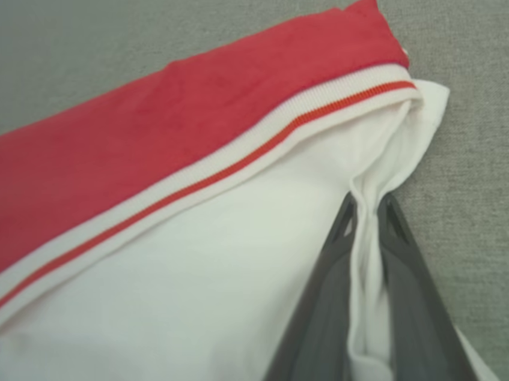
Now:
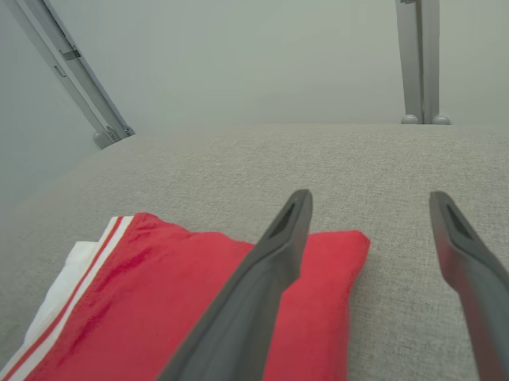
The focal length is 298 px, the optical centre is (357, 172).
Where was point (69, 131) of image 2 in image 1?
out of view
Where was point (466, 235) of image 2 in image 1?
on the gripper
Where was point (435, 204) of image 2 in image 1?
moved
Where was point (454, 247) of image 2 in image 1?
on the gripper
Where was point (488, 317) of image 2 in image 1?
on the gripper
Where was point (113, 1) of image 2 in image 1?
out of view
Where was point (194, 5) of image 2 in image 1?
out of view
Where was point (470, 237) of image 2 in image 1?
on the gripper
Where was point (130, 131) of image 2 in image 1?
out of view
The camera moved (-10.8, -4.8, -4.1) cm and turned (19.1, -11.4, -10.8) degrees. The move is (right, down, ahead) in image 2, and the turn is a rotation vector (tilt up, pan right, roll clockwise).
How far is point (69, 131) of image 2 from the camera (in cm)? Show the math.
In image 1: out of view, so can't triangulate
Depth ~ 85.6 cm
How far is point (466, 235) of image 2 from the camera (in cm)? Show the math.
In image 1: it moves with the camera, so can't triangulate
Depth ~ 8.8 cm
